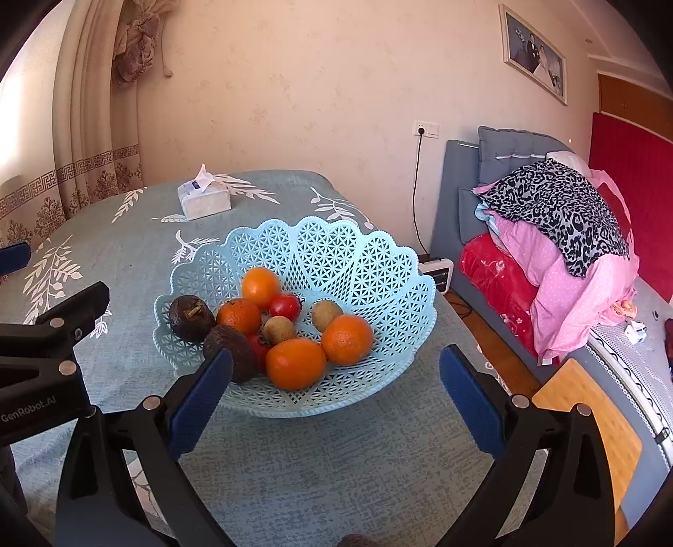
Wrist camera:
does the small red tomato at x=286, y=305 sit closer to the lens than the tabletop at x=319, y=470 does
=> No.
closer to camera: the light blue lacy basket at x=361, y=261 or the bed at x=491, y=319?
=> light blue lacy basket
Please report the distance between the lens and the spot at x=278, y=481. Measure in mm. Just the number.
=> 108
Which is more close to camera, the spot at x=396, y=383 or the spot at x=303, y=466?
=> spot at x=303, y=466
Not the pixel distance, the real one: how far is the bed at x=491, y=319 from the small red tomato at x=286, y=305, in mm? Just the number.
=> 1332
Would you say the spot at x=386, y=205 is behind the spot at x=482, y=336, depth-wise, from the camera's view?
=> Yes.
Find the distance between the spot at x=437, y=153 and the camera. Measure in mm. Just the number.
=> 1351
